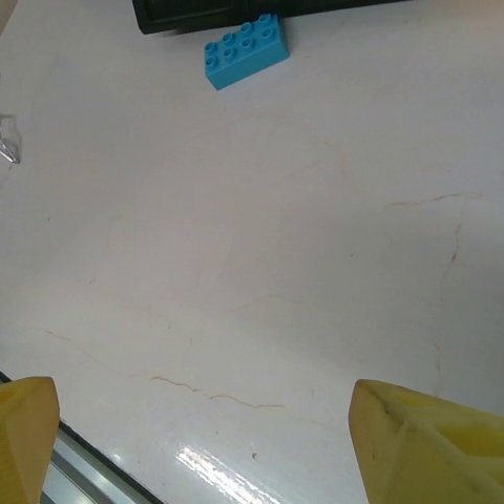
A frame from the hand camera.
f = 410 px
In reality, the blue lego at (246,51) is 4 centimeters wide.
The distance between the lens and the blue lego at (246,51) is 31 centimeters.
